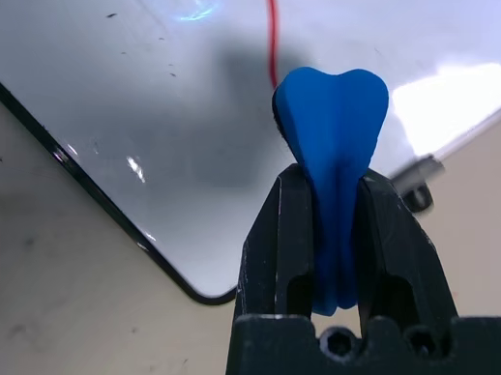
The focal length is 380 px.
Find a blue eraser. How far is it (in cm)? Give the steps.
Location: (330, 128)
Edges: (322, 311), (331, 74)
Size in the image = sqrt((331 - 322)^2 + (311 - 74)^2) = 237 px
True size: about 6.7 cm
Distance from the camera = focal length * true size / size in the image = 380 * 6.7 / 237 = 10.7 cm
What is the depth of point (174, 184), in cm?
15.9
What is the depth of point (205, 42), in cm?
14.9
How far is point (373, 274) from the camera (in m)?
0.08
